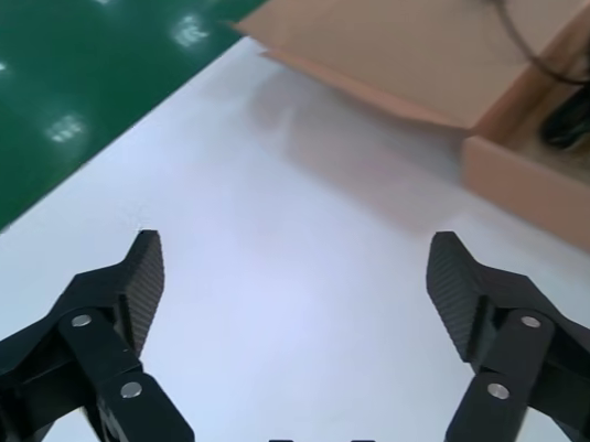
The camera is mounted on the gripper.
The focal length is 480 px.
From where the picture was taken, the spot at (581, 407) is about 4.2 inches away.
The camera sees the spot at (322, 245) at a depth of 13.5 inches.
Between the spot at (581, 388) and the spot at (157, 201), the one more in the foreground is the spot at (581, 388).
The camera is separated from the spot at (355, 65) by 14.1 inches.
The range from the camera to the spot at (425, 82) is 13.2 inches.
